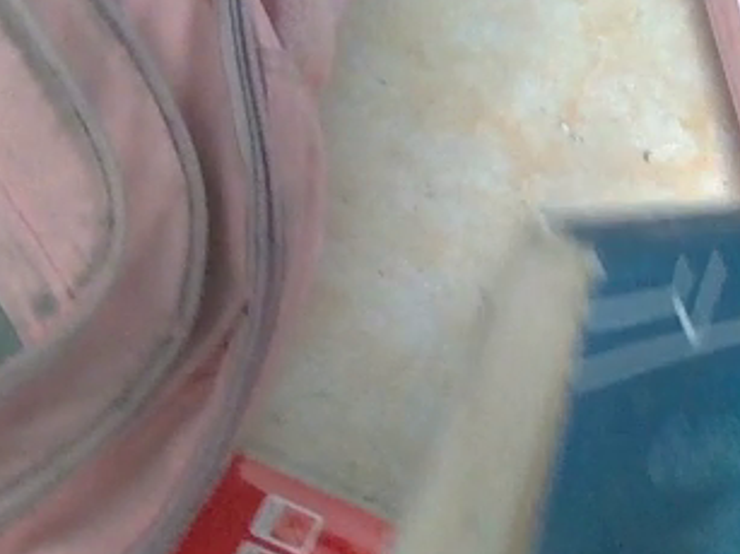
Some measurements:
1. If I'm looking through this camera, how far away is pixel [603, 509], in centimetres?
around 9.3 cm
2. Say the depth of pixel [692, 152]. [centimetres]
around 38.5 cm
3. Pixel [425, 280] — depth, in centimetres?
around 34.0 cm
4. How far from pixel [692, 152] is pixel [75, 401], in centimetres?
around 26.0 cm
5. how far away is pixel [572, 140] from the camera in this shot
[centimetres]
around 37.6 cm
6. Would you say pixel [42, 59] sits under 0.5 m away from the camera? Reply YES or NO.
YES
